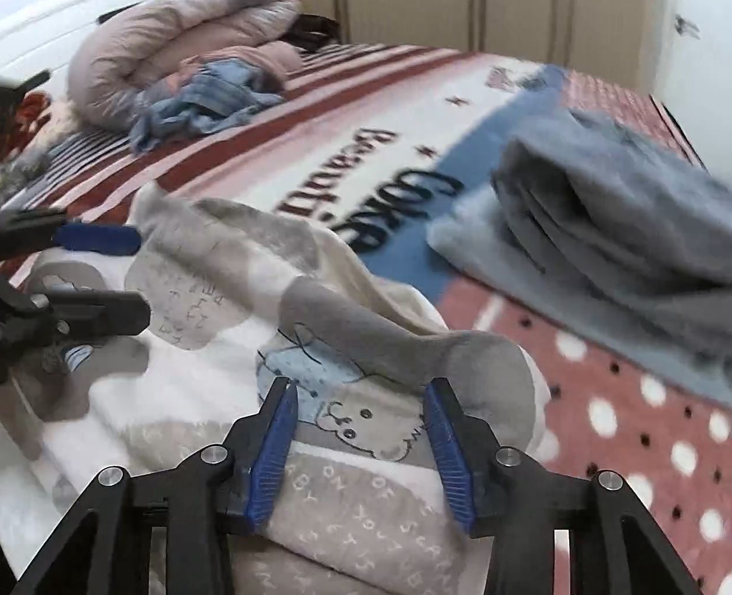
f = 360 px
Q: From the camera, how far is the surface at (x=247, y=389)? No need to be exact.
A: 0.13 m
Q: Let me know the depth of the surface at (x=563, y=40). No need to be exact.
A: 1.22 m
Q: What is the true 3D distance from the surface at (x=616, y=89) to the surface at (x=106, y=253)? No need to be exact.
A: 1.12 m
